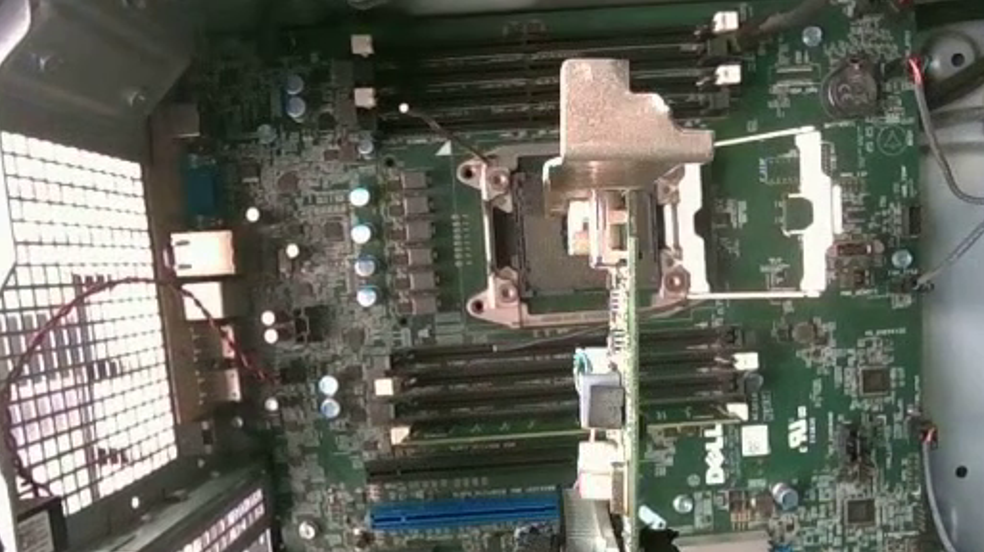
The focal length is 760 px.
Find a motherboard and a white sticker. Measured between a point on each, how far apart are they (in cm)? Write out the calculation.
Motherboard: at (426, 319), depth ≈ 32.0 cm
White sticker: at (754, 439), depth ≈ 32.8 cm
Offset in the image plane ≈ 15.0 cm
Depth offset = 32.8 − 32.0 = 0.8 cm
Total distance = √(offset in the image plane² + depth offset²) = √(15.0² + 0.8²) = 15.0 cm
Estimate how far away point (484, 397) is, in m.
0.321
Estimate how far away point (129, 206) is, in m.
0.268
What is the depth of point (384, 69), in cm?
30.7
